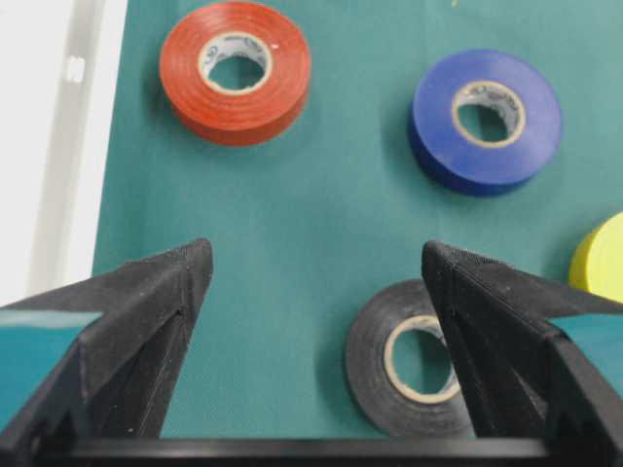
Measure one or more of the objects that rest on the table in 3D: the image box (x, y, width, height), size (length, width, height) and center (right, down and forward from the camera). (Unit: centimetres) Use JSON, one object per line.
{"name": "blue tape roll", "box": [410, 50, 152, 146], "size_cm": [7.5, 7.1, 1.9], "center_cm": [8.6, -5.4, 31.3]}

